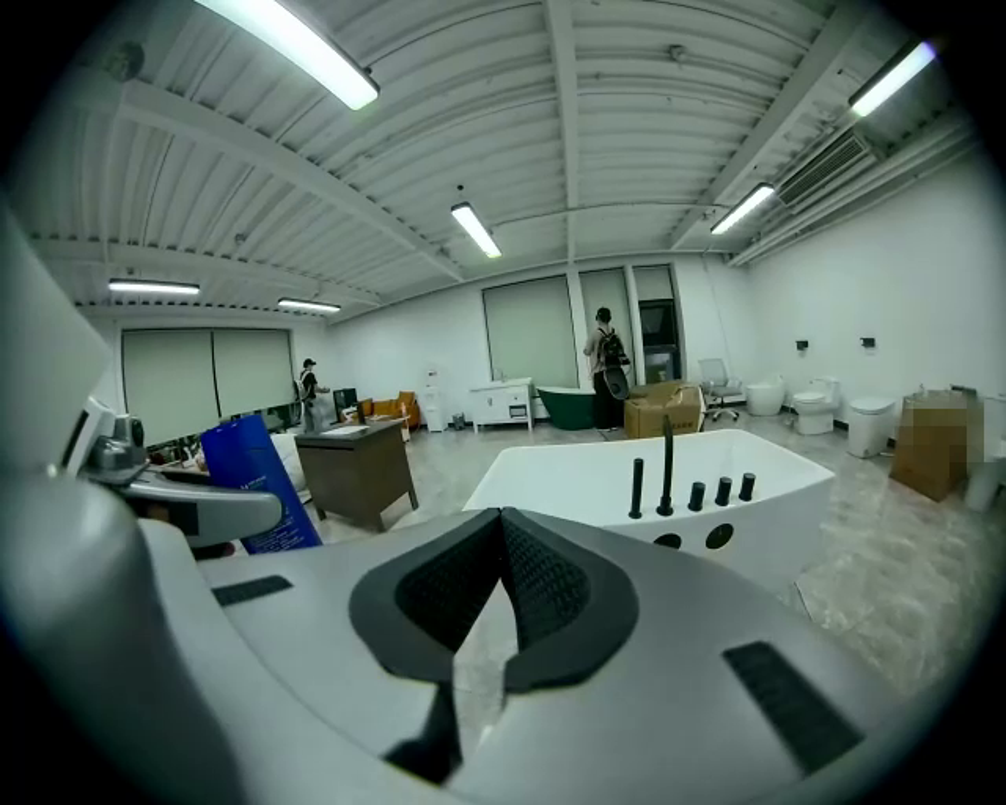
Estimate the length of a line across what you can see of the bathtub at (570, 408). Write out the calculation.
True size ≈ 63.8 cm
Edges: (547, 408), (591, 408)
Size in the image = 591 − 547 = 44 px
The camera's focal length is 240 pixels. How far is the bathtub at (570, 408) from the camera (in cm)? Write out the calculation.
Depth = focal length × true size ÷ size in the image = 240 × 63.8 ÷ 44 = 348.0 cm
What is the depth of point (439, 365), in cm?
449.5
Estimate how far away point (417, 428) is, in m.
4.728
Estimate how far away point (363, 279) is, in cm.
342.1
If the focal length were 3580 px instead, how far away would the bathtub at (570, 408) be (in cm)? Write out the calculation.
Depth = focal length × true size ÷ size in the image = 3580 × 63.8 ÷ 44 = 5191.0 cm
